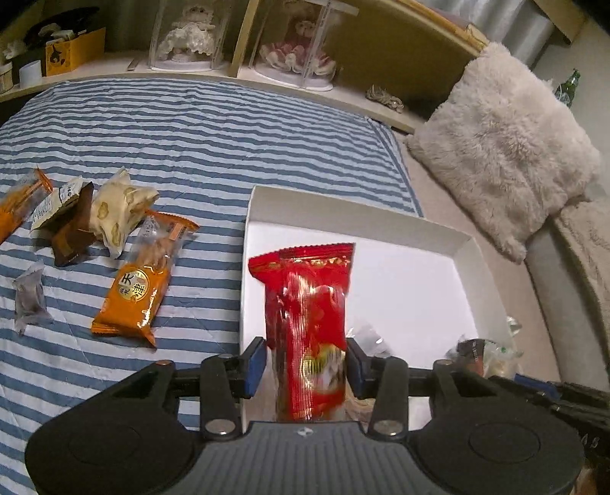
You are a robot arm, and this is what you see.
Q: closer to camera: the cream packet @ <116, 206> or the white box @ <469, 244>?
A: cream packet
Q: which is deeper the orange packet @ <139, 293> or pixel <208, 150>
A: pixel <208, 150>
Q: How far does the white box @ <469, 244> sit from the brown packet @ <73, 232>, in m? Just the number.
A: 0.495
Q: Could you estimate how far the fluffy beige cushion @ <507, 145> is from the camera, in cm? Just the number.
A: 38.8
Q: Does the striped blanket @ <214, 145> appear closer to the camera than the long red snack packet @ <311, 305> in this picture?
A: no
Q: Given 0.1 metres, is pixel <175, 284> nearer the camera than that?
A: no
